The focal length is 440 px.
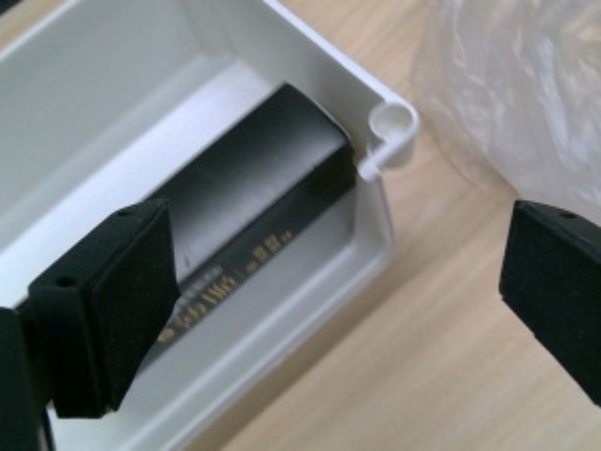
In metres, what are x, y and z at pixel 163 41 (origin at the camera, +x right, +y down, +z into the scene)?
(-0.089, -0.120, 0.283)

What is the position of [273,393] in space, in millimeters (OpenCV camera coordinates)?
(-14, 86, 223)

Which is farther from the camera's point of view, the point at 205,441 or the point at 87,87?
the point at 87,87

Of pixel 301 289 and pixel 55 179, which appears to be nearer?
pixel 301 289

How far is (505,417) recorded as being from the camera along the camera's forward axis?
0.648 feet

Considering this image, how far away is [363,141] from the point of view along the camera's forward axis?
21.7 centimetres

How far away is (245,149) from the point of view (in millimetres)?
212

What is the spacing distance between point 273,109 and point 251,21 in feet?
0.192

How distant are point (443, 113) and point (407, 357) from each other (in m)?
0.130

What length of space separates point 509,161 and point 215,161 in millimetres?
140

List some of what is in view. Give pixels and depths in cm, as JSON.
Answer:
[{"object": "black rectangular box", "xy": [259, 189], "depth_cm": 20.4}]

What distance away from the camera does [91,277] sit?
6.9 centimetres

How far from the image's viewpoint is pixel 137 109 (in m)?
0.303

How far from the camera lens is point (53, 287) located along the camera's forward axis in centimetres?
6.7

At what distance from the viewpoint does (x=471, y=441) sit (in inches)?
7.76

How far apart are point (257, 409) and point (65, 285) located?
0.175 meters

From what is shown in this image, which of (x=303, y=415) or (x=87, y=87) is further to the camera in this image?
(x=87, y=87)

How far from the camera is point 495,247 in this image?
22.4 cm
